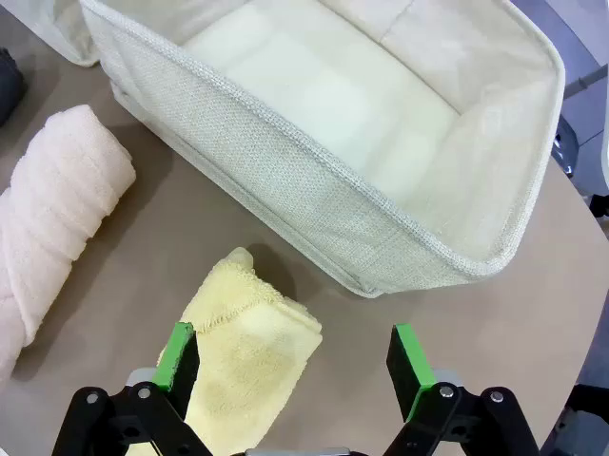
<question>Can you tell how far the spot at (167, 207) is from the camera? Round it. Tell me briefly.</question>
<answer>The distance from the camera to the spot at (167, 207) is 24 cm.</answer>
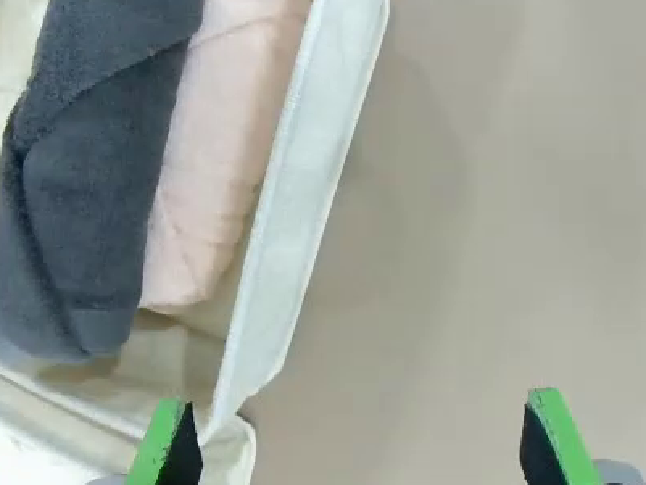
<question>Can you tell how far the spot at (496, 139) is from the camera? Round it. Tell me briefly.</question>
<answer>The distance from the camera to the spot at (496, 139) is 35 cm.</answer>
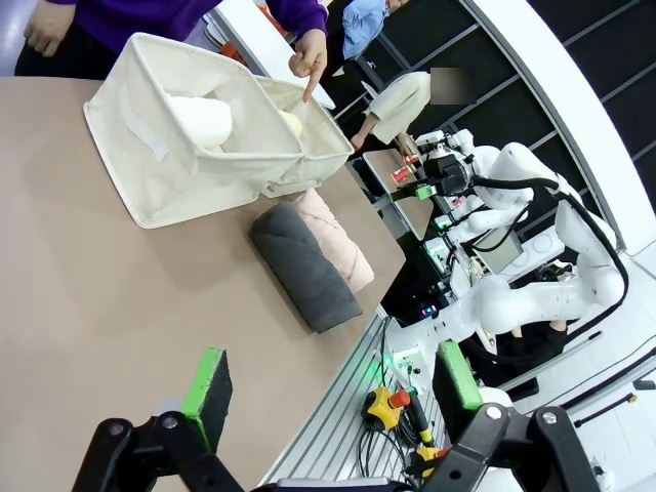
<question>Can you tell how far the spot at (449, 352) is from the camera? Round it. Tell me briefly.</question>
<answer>The distance from the camera to the spot at (449, 352) is 13 cm.</answer>
